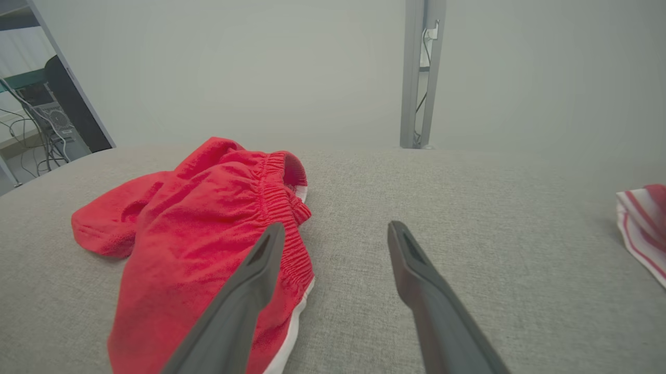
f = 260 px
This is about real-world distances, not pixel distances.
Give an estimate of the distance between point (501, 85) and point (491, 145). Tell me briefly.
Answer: Approximately 13.1 cm.
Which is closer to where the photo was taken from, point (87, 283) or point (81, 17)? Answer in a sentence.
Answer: Point (87, 283) is nearer the lens.
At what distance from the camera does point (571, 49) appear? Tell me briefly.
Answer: Close to 45.0 cm.
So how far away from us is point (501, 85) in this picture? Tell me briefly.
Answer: About 51.9 cm.
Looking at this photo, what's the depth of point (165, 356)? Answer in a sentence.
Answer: It's about 11.9 cm away.
